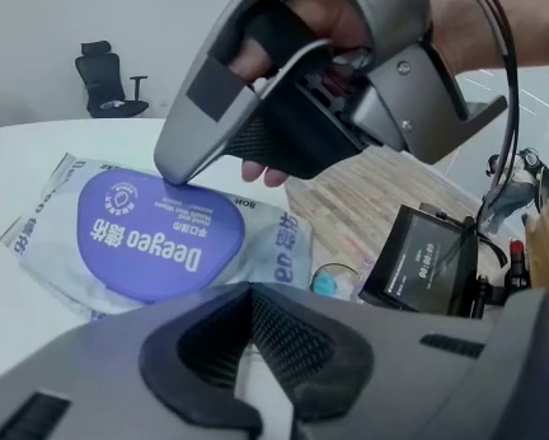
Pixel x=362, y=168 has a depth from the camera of 2.28 meters.
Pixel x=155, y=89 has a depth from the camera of 1.73 meters.
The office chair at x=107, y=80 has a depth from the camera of 1.23 meters.
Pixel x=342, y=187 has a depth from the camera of 1.87 meters.
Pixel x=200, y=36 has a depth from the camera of 1.58 meters.
